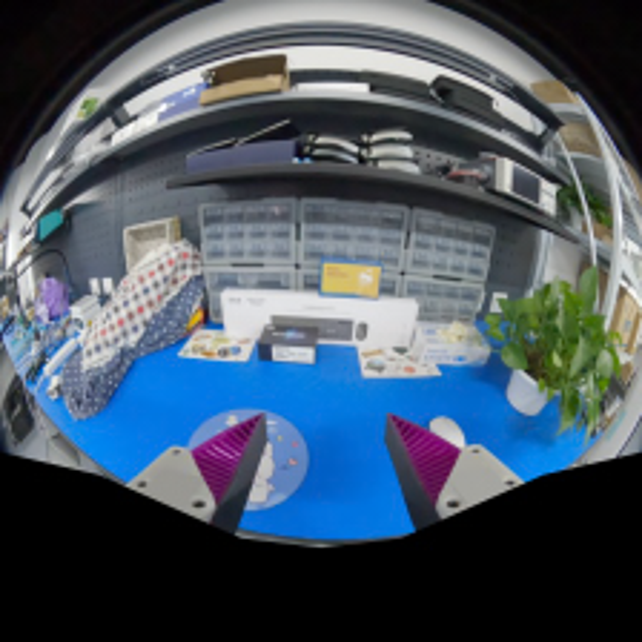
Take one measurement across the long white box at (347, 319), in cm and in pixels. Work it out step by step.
Actual size ≈ 52.9 cm
Edge pixels: (223, 311), (415, 324)
Size in pixels = √((415 − 223)² + (324 − 311)²) = 192 px
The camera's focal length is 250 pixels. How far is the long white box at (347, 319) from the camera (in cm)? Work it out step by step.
Depth = focal length × actual size / size in pixels = 250 × 52.9 / 192 = 68.9 cm
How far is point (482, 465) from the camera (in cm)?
7.6
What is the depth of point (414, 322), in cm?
64.9
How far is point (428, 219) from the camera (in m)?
0.580
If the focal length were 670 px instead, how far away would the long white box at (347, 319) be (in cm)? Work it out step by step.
Depth = focal length × actual size / size in pixels = 670 × 52.9 / 192 = 184.6 cm
